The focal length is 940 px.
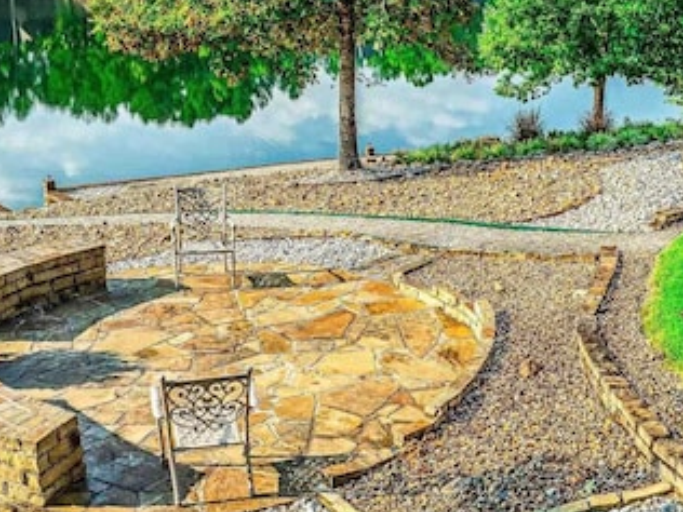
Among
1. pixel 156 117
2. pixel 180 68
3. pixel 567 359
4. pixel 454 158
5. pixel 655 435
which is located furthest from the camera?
pixel 180 68

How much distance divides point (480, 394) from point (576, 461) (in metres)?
1.32

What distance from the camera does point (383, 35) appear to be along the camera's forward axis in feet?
58.5

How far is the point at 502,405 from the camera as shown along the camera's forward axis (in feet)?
24.2

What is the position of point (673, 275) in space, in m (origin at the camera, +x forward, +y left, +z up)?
(9.97, -3.64, -0.21)

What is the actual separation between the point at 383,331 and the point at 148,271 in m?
3.63

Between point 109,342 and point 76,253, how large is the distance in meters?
1.65

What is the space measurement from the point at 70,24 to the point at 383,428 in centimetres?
4762

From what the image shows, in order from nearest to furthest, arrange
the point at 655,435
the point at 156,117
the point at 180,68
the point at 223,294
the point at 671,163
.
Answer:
the point at 655,435 < the point at 223,294 < the point at 671,163 < the point at 156,117 < the point at 180,68

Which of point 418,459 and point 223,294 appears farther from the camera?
point 223,294

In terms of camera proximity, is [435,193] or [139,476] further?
[435,193]

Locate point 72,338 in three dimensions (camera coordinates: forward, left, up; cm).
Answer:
(959, 262, -82)

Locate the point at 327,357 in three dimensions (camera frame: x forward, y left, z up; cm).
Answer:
(883, 12, -96)

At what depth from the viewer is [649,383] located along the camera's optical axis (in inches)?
295

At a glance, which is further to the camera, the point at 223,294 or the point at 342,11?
the point at 342,11

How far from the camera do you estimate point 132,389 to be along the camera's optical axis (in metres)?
8.32

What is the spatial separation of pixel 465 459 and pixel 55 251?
583cm

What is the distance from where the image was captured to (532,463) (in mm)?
6406

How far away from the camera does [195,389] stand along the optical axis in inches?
252

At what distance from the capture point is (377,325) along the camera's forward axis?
960 centimetres

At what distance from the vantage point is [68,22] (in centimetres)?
5183

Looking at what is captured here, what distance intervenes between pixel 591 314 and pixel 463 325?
51.7 inches

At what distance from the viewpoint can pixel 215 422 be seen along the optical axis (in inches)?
253
